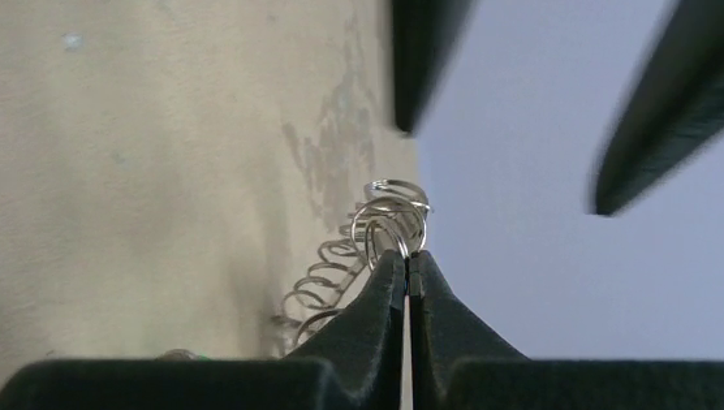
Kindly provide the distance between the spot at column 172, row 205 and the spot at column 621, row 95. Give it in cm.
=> 54 centimetres.
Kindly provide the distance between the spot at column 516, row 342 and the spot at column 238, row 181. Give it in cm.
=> 56 centimetres.
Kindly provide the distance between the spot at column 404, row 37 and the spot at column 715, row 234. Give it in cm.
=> 66 centimetres.
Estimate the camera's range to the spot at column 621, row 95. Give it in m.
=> 0.59 metres.
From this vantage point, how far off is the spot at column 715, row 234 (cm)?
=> 61 centimetres.
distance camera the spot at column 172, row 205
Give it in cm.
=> 21 centimetres.
